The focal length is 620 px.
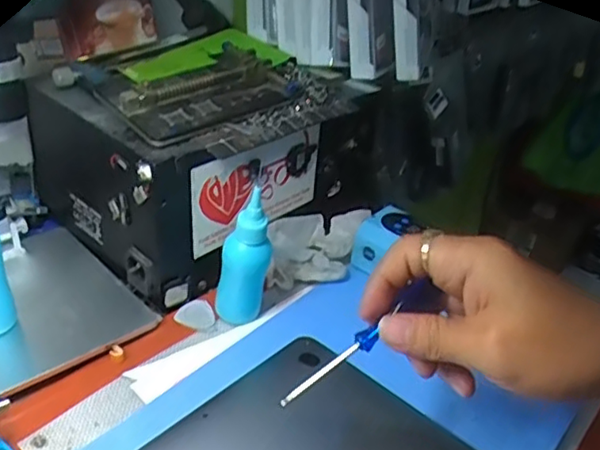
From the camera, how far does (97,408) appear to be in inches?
15.62

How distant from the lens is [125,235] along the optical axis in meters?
0.47

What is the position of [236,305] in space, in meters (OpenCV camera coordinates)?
(-0.047, 0.060, 0.462)

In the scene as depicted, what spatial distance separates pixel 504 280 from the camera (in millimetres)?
295

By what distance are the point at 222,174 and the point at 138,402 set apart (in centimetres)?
16.6

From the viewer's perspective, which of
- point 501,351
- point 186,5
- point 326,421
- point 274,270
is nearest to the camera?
point 501,351

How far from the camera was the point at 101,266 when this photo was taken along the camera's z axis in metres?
0.51

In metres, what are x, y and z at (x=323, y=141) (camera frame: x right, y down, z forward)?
(0.020, -0.069, 0.512)

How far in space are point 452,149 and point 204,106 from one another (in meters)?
0.45

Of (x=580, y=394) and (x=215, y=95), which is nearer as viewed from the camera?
(x=580, y=394)

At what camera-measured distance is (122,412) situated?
0.40m

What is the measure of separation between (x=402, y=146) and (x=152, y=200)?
1.420 ft

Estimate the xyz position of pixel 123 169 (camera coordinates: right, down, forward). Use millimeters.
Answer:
(-123, -39, 433)

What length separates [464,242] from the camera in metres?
0.31

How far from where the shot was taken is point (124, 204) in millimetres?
454

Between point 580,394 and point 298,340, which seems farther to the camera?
point 298,340

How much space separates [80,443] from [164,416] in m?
0.05

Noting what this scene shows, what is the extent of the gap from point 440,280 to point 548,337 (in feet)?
0.19

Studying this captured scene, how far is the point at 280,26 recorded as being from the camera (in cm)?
57.2

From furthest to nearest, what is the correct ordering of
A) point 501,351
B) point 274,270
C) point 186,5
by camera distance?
point 186,5 → point 274,270 → point 501,351

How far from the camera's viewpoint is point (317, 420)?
1.242 feet

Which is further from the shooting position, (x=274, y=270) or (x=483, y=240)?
(x=274, y=270)

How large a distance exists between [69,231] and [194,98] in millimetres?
177
